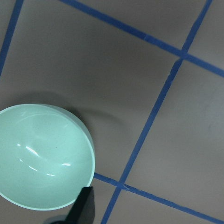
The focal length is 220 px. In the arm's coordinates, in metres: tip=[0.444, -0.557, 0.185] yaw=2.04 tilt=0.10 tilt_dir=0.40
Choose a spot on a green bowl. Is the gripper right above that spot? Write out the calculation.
Green bowl: at (38, 156)
Spot straight below the gripper: (151, 125)
Gap right in the image ≈ -0.176 m
Gap up in the image ≈ -0.043 m
Image right, in the arm's axes = (cos(yaw), sin(yaw)) = (cos(2.04), sin(2.04)) = (-0.452, 0.892)
Image up, in the arm's axes = (-sin(yaw), cos(yaw)) = (-0.892, -0.452)
Move = gap right × image right + gap up × image up = -0.176 × (-0.452, 0.892) + (-0.043) × (-0.892, -0.452) = (0.118, -0.138) m
New position = tip + move = (0.444, -0.557) + (0.118, -0.138) = (0.562, -0.695) m
Length of the move = √(0.118² + (-0.138)²) = 0.182 m
Lined up (within 0.02 m)? 0.182 ≥ 0.02, so no
